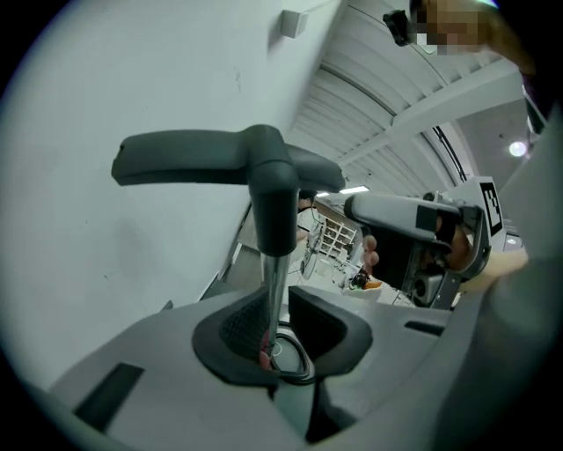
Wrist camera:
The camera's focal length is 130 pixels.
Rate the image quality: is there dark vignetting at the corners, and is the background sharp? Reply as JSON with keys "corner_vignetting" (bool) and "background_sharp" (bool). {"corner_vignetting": true, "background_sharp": false}
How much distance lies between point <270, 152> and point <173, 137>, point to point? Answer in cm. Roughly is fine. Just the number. 7
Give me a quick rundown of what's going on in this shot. Tilted fisheye view from a gripper camera, with a dark T-handled tool standing up between two black gripper pads. A hand is around a handheld device with a black-and-white marker on the right, and a pixelated face shows at the top right. Behind that is a bright indoor space with a white wall, a ribbed ceiling and some cluttered shelving far back.
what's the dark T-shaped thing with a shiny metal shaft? a T-handle tool, like a hex key
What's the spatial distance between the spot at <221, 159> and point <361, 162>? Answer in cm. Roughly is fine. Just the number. 311
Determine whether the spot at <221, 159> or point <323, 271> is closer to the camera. spot at <221, 159>
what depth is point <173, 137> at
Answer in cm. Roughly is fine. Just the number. 7
